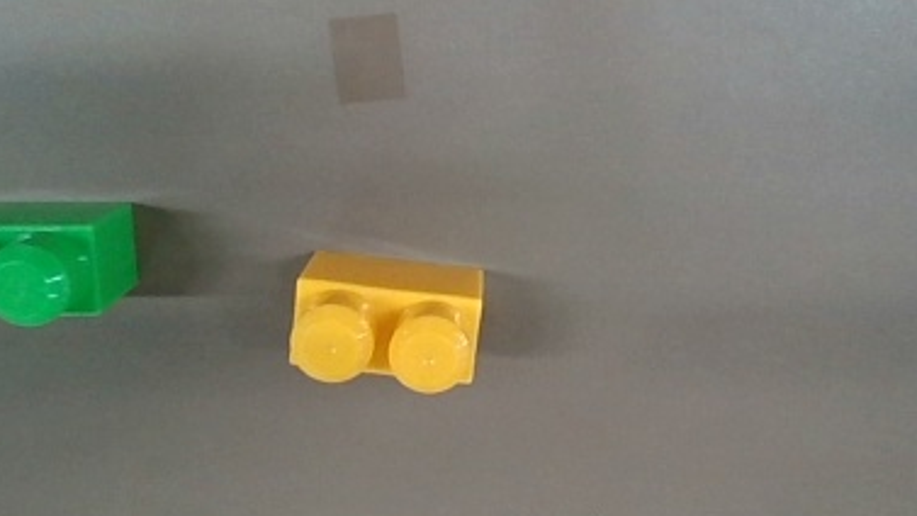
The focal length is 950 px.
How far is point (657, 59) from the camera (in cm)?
33.9
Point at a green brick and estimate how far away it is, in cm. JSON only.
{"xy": [13, 261], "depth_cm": 28.4}
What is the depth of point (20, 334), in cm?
34.4
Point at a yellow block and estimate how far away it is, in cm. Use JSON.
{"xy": [370, 315], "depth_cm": 31.3}
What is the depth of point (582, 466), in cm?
37.2
